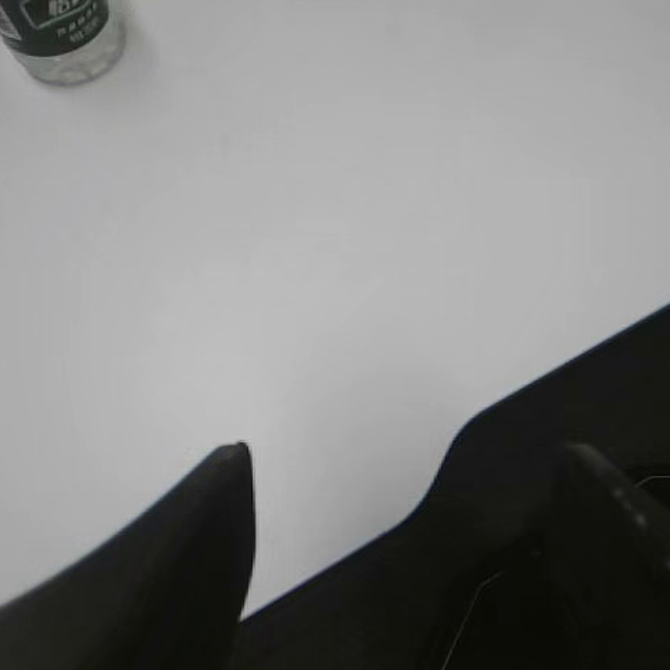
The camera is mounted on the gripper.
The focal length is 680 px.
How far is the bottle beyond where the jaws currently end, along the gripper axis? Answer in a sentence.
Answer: The bottle lies ahead of the gripper tips, along the gripper axis, by 283 millimeters.
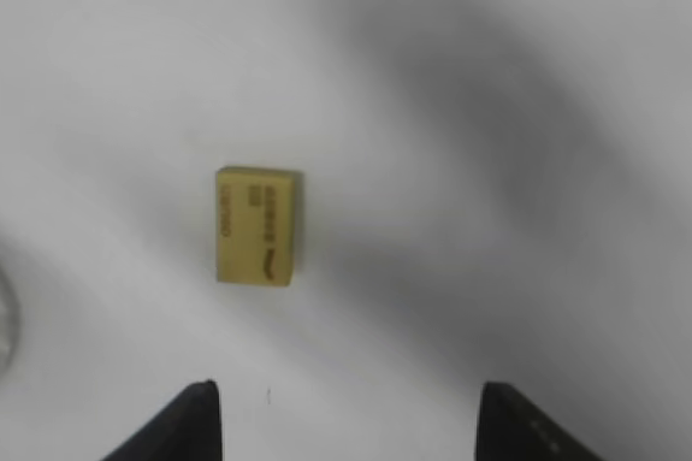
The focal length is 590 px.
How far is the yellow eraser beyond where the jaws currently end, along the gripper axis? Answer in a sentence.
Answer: The yellow eraser lies ahead of the gripper tips, along the gripper axis, by 62 millimeters.
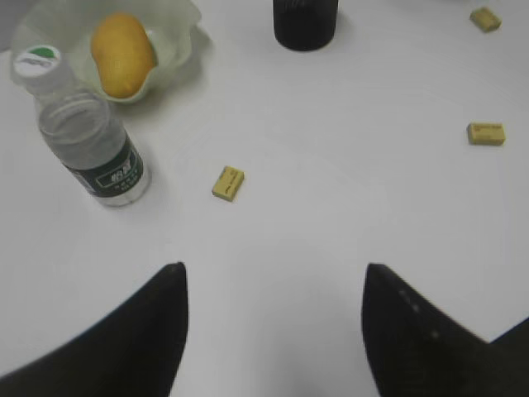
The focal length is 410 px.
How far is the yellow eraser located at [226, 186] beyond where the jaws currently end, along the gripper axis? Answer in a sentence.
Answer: The yellow eraser located at [226, 186] lies ahead of the gripper tips, along the gripper axis, by 273 millimeters.
